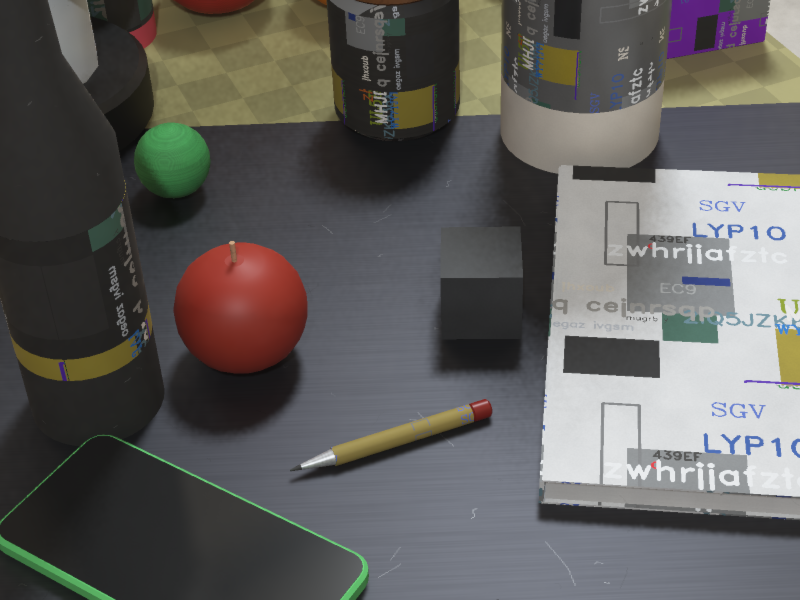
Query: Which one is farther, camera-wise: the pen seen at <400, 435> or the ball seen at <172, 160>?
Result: The ball
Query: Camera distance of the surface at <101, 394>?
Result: 63.1 cm
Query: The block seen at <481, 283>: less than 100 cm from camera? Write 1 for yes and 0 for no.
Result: 1
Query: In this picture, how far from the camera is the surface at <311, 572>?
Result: 58.1 cm
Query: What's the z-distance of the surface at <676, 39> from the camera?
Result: 86.7 cm
